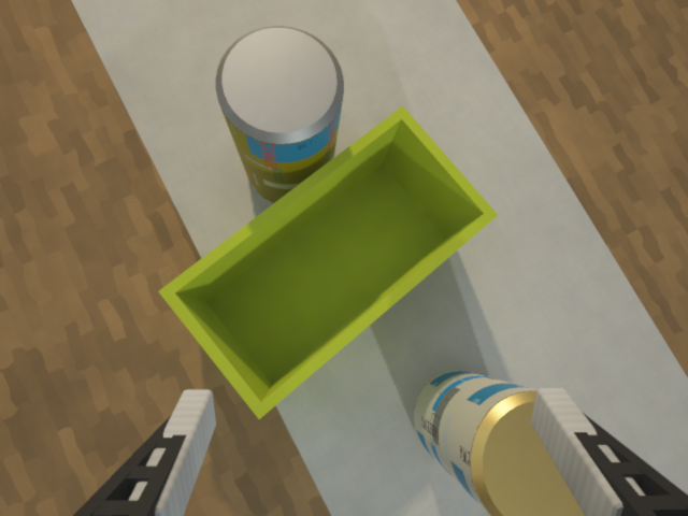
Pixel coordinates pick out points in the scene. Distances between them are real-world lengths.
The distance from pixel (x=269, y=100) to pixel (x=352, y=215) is 5.1 inches.
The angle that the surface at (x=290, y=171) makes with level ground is 90°.
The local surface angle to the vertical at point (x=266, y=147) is 1°.
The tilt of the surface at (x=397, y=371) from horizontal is 0°.
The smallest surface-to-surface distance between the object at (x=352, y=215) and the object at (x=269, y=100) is 0.2 inches.
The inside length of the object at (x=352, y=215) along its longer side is 6.6 inches.
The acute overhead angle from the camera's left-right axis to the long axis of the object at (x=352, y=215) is 40°.
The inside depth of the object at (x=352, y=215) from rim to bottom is 3.0 inches.
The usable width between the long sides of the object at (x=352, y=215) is 3.0 inches.
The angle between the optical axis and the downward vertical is 10°.
